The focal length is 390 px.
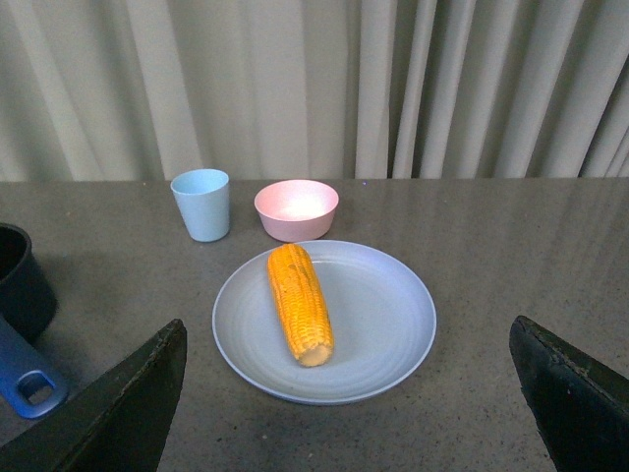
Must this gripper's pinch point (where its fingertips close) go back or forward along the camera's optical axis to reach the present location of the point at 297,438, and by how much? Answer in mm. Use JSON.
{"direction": "forward", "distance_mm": 210}

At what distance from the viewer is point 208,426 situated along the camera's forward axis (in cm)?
31.9

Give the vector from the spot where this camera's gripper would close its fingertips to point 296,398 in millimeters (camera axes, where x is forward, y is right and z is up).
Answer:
(215, -23, -105)

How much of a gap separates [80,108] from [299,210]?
399 millimetres

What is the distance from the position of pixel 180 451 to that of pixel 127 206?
1.430ft

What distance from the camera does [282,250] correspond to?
440 millimetres

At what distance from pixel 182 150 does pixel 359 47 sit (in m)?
0.339

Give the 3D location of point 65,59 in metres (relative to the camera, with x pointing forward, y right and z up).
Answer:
(0.586, -0.377, 0.274)

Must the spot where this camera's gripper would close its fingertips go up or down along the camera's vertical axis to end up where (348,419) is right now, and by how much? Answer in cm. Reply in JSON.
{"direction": "down", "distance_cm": 12.5}

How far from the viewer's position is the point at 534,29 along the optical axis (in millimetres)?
591

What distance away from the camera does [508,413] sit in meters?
0.326

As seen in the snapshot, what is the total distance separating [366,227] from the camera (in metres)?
0.569

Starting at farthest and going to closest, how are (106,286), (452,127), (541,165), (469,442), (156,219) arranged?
(541,165) → (452,127) → (156,219) → (106,286) → (469,442)

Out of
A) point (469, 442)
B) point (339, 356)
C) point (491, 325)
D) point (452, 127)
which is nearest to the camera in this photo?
point (469, 442)

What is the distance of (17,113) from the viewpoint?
668 millimetres

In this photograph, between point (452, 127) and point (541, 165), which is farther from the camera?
point (541, 165)

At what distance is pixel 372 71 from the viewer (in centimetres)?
59.3

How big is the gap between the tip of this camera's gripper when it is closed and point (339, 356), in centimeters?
28.3

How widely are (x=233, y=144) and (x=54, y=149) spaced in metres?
0.330

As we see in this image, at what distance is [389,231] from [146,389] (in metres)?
0.505

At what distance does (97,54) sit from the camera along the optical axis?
0.594 m

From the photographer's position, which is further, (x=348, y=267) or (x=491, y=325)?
(x=348, y=267)

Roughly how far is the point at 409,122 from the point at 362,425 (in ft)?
1.604

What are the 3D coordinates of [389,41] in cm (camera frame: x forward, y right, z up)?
(56.0, 10.8, 28.6)

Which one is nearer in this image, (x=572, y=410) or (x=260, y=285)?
(x=572, y=410)

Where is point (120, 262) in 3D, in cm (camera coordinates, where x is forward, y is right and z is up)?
(50.8, -25.3, -2.8)

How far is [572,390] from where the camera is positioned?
78 mm
